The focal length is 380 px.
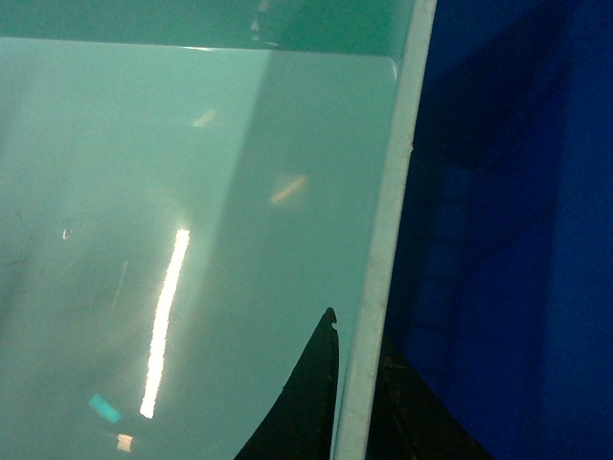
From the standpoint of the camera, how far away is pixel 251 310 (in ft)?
0.524

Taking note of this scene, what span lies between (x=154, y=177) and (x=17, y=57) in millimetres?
115

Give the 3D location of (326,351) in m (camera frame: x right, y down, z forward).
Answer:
(0.003, 0.024, 0.081)

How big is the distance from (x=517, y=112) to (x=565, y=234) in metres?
0.113

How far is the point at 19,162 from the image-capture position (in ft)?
0.639

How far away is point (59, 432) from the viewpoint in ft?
0.526

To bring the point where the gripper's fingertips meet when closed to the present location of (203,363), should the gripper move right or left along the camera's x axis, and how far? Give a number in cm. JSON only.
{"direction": "left", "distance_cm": 5.4}

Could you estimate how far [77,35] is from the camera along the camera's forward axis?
20.2cm

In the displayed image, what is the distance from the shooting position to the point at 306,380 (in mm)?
73

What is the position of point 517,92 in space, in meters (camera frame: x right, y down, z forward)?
(0.120, -0.086, 0.225)

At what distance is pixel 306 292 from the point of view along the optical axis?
0.159 m

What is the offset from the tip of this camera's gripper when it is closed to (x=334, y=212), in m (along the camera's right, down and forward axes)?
(0.000, -0.034, 0.064)

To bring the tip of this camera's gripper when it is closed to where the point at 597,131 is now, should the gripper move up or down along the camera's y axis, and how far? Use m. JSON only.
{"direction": "up", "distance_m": 0.063}

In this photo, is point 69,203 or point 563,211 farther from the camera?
point 69,203

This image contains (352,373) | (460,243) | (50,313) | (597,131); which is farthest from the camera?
(460,243)

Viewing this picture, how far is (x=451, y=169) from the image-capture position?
0.974 feet

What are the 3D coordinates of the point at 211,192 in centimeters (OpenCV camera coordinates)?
(-4.6, -2.1, 17.6)

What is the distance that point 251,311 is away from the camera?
0.160m

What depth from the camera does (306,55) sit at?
17.9cm

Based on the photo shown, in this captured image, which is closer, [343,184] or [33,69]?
[343,184]

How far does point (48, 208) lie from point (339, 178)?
0.142 meters

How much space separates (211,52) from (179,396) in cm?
15.9

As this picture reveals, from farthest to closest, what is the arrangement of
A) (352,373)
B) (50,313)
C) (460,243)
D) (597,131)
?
(460,243) > (50,313) > (597,131) > (352,373)

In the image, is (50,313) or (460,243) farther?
(460,243)

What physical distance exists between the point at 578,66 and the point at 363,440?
181 mm

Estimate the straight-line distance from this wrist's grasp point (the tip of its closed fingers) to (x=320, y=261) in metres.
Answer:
0.062

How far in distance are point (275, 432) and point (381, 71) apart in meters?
0.171
